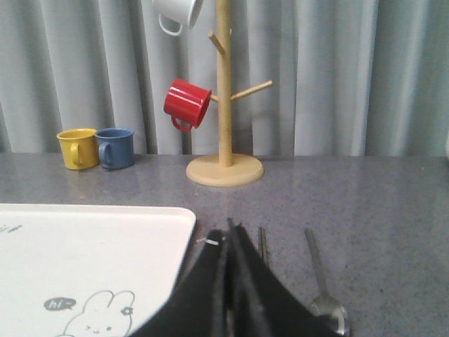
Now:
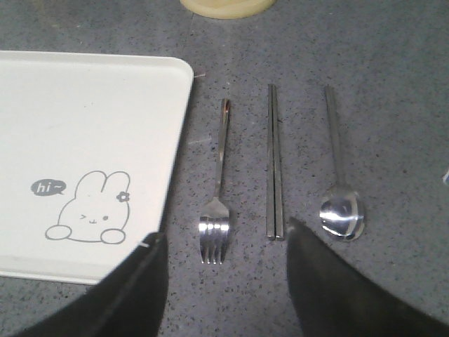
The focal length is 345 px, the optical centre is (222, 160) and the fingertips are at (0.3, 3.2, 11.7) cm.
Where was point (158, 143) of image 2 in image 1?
[162, 269]
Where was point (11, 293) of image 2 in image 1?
out of view
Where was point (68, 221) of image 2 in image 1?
[73, 331]
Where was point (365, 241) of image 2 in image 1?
out of view
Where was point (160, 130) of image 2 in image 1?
[164, 260]
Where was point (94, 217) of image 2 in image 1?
[98, 328]
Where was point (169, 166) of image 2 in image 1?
[170, 286]
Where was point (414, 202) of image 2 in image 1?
[394, 315]
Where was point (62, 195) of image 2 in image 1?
[71, 310]
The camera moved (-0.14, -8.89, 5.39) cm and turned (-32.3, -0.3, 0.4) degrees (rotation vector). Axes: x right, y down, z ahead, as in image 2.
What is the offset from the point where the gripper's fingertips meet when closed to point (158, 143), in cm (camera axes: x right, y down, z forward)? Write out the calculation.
In image 1: (162, 269)
Lens distortion: small
With the camera's turn undone = (162, 269) rotated by (32.3, 0.3, -0.4) degrees = (165, 69)
Parallax in y = 69 - 143 = -74 px
Pixels from centre = 69 - 160 = -91 px
Depth = (focal length × move down - pixels from centre × move ahead) / parallax = (345 × (-8.89) - (-91) × 5.39) / (-74) = (-3067.05 - (-490.49)) / (-74) = -2576.56 / (-74) = 34.8 cm
Right of the camera = (x - centre x) × depth / focal length = (158 - 222) × 34.8 / 345 = -6.5 cm
Down from the camera = (y - centre y) × depth / focal length = (143 - 160) × 34.8 / 345 = -1.7 cm
Offset = (right, down, depth) - fingertips = (-6.5, -1.7, 34.8) - (0.3, 3.2, 11.7) = (-6.8, -4.9, 23.1) cm
If I closed now, would that point be between the fingertips? no
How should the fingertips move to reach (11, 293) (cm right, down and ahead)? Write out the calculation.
In image 1: out of view, so can't triangulate
Estimated depth ≈ 26.3 cm
Right of the camera ≈ -15.9 cm
Down from the camera ≈ 10.1 cm
Offset = (right, down, depth) - fingertips = (-15.9, 10.1, 26.3) - (0.3, 3.2, 11.7) = (-16.2, 6.9, 14.6) cm
If I closed now, would that point be between the fingertips? no
